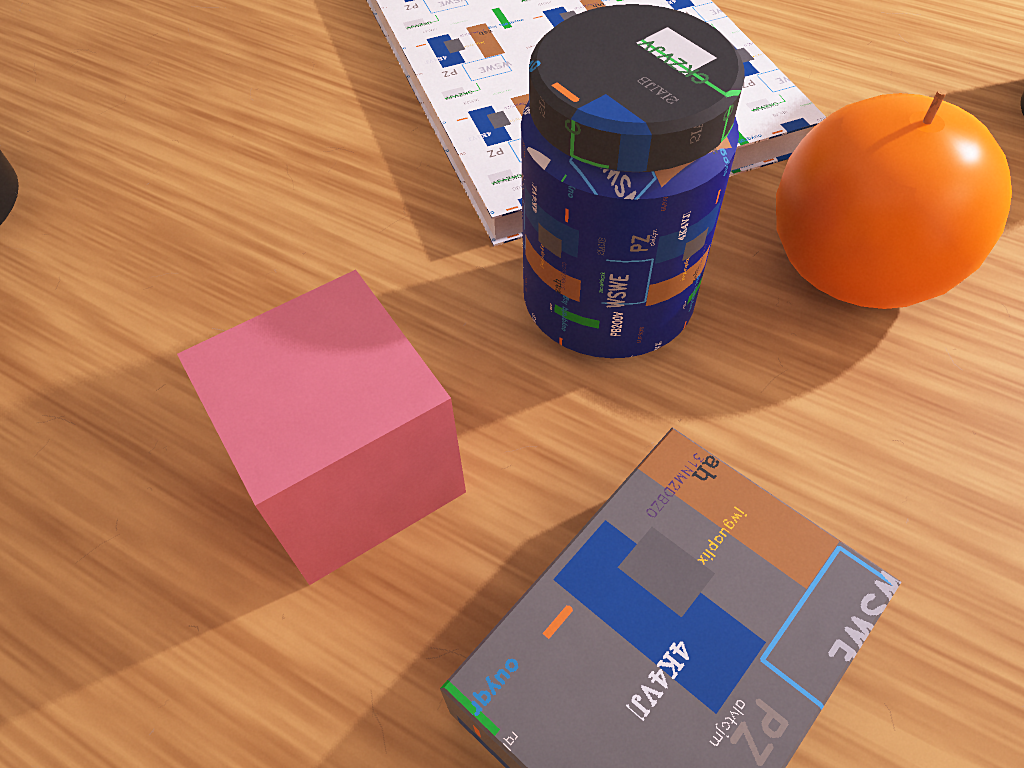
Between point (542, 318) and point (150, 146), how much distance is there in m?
0.197

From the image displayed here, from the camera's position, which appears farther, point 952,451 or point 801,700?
point 952,451

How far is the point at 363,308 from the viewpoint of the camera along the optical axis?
0.690 ft

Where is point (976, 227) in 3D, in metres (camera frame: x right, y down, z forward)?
(0.136, -0.046, 0.228)

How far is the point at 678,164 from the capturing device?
0.195m

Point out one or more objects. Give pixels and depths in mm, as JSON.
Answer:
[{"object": "jar", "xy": [624, 174], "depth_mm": 198}]

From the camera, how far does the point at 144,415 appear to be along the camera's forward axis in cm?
25.5

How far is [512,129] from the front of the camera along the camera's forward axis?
310mm

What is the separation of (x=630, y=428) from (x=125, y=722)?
0.535 feet

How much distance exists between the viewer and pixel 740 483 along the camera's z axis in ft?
0.671

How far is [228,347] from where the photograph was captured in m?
0.204

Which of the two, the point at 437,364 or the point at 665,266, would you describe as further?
the point at 437,364

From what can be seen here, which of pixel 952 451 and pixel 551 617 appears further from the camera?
pixel 952 451

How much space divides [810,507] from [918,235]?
8.6cm

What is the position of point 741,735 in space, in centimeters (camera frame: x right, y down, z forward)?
(5.0, 7.7, 17.0)

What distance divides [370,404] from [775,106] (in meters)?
0.220

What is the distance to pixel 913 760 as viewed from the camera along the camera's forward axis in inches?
7.57

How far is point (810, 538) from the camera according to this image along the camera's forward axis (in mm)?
195
